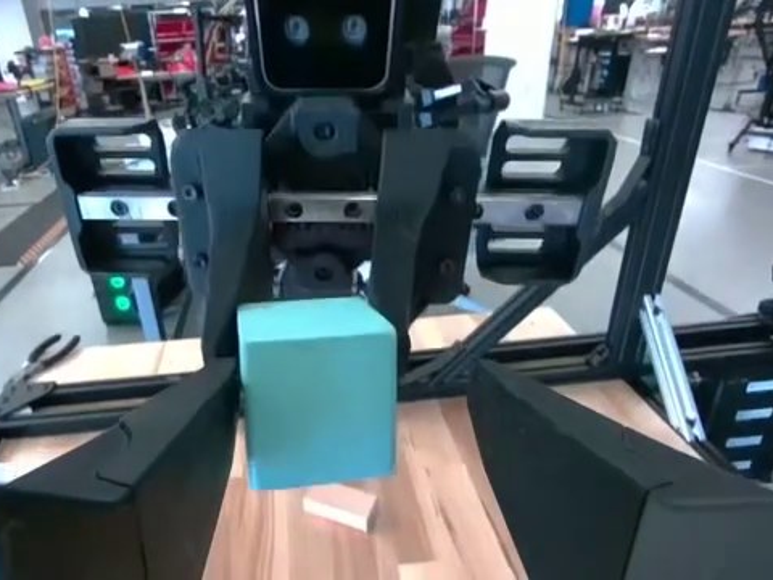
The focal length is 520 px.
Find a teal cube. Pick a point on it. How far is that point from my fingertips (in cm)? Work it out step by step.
Where the fingertips would meet: at (364, 386), depth ~ 11.0 cm
Teal cube: at (318, 343), depth ~ 10.3 cm
Ahead = object depth - fingertip depth = 10.3 - 11.0 = -0.7 cm
Right of the fingertips ~ -1.0 cm
Down from the fingertips ~ -0.9 cm
Total distance = sqrt(ahead**2 + right**2 + down**2) = sqrt((-0.7)**2 + (-1.0)**2 + (-0.9)**2) = 1.5 cm
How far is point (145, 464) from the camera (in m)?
0.062
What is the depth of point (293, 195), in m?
0.182
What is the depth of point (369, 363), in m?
0.105
